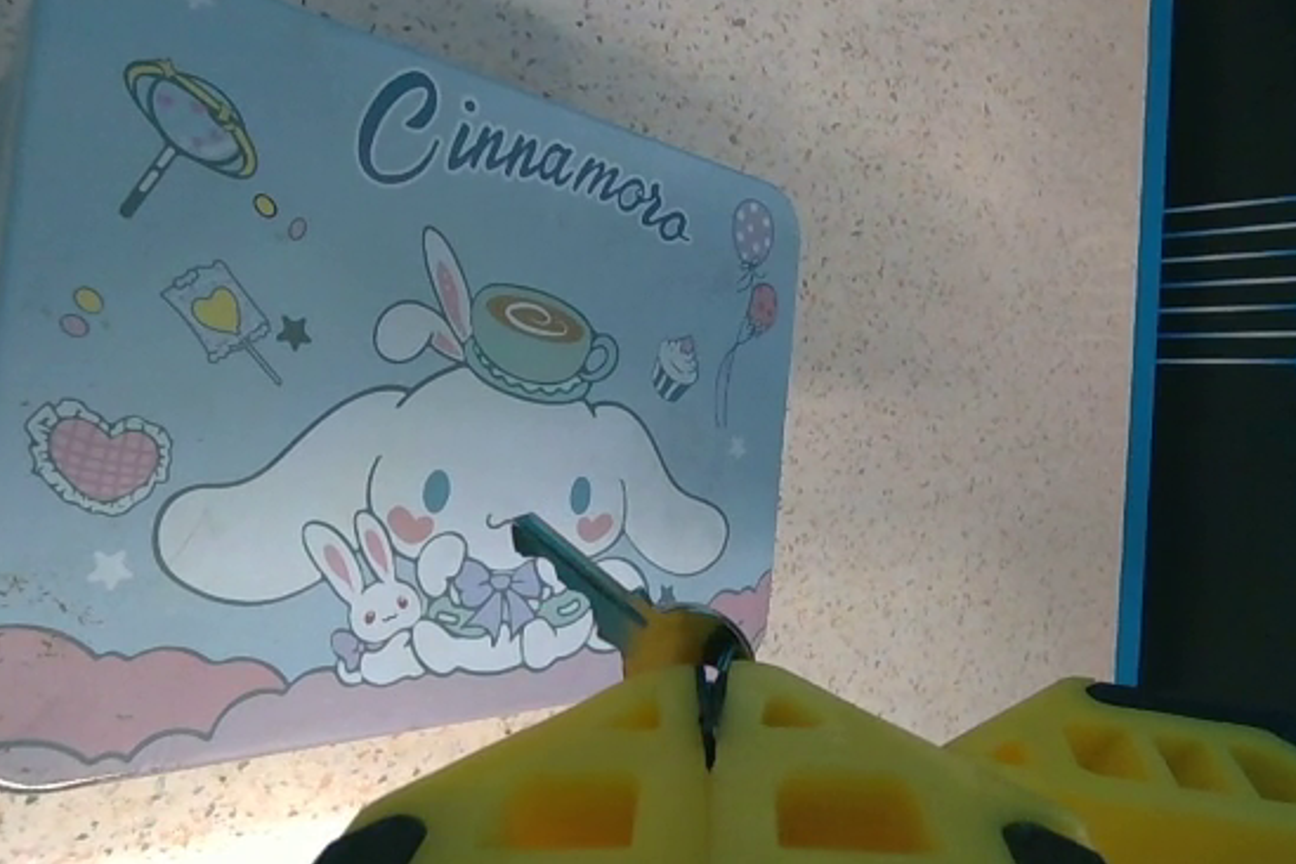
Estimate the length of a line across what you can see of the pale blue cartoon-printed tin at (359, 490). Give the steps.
Physical span ≈ 12.6 cm
Edge pixels: (338, 738), (399, 49)
Apparent span = √((399 − 338)² + (738 − 49)²) = 692 px
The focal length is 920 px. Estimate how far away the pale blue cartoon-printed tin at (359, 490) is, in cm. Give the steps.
Depth = focal length × physical span ÷ apparent span = 920 × 12.6 ÷ 692 = 16.8 cm
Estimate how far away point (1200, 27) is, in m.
0.667
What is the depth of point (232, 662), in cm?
15.2
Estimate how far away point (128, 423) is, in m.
0.141
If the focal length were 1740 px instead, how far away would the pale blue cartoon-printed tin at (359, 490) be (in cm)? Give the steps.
Depth = focal length × physical span ÷ apparent span = 1740 × 12.6 ÷ 692 = 31.7 cm
